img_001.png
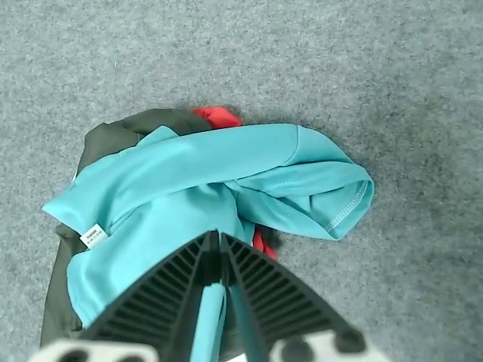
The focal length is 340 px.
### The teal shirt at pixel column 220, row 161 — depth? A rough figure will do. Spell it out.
two hundred forty-eight millimetres

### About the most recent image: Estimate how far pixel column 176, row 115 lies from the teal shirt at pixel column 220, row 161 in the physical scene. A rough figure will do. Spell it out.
fifty-eight millimetres

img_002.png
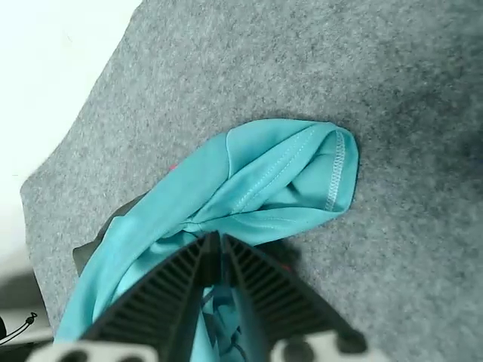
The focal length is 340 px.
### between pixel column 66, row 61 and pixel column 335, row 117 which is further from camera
pixel column 66, row 61

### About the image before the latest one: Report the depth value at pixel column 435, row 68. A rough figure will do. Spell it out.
two hundred eighty-five millimetres

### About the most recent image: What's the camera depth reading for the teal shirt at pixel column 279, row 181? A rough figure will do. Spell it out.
two hundred ten millimetres

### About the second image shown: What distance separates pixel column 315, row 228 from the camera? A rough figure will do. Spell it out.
two hundred sixteen millimetres

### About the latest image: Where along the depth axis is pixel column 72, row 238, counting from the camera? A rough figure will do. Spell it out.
three hundred seventy-eight millimetres

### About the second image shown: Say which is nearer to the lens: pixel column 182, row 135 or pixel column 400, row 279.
pixel column 400, row 279

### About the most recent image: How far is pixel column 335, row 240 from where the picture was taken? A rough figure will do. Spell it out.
two hundred ten millimetres

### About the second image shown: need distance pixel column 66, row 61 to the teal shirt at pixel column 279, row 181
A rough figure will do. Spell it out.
three hundred seventeen millimetres

